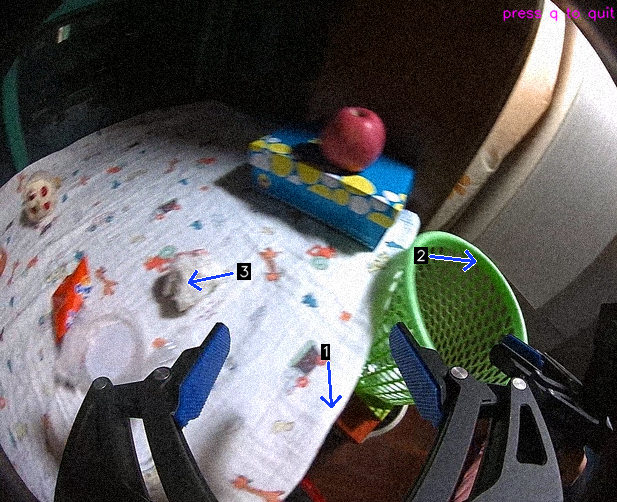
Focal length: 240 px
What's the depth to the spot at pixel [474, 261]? about 33.6 cm
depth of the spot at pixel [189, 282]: about 20.0 cm
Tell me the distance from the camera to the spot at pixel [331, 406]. about 19.4 cm
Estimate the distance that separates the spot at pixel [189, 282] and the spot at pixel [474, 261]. about 41.9 cm
